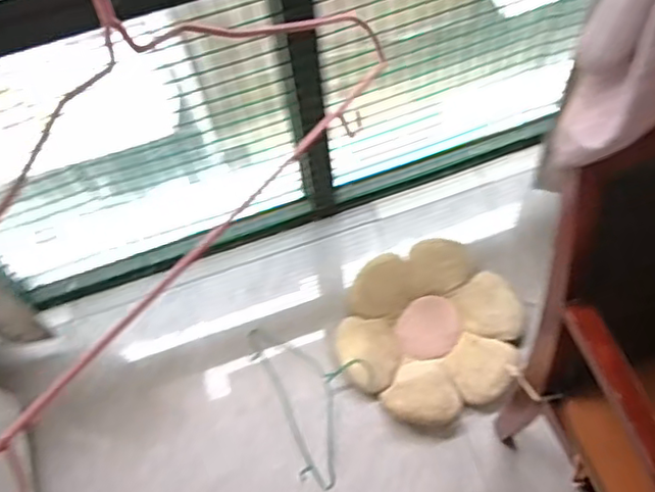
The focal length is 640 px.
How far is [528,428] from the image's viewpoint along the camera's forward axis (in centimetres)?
134.3

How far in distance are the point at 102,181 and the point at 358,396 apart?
68.9 cm

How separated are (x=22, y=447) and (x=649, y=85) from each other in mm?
1245

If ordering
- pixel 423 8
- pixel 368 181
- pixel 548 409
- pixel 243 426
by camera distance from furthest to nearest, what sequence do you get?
pixel 368 181 → pixel 243 426 → pixel 423 8 → pixel 548 409

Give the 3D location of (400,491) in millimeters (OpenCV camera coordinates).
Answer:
(151, 506, 1322)

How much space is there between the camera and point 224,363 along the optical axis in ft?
4.797

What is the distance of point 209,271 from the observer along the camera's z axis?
5.022 ft

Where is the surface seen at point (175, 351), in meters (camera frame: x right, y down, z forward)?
(-0.343, 0.239, 1.452)

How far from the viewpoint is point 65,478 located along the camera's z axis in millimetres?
1356

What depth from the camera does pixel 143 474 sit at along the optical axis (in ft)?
4.521

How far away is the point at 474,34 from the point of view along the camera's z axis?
124.3cm

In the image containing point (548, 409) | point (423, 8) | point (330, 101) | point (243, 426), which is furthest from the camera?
point (243, 426)

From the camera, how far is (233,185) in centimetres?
147.5

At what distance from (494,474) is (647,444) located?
0.621 meters

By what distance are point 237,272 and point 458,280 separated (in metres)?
0.528

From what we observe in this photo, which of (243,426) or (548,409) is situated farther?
(243,426)

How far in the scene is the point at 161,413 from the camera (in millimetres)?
1430

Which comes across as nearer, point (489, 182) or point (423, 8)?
point (423, 8)

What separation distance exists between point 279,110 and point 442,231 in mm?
601

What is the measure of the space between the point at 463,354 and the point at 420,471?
0.854ft

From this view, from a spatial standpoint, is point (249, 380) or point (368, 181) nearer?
point (249, 380)

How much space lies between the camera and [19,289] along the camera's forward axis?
145.7 centimetres

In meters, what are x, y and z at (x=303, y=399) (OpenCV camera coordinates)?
(-0.052, 0.335, 1.395)
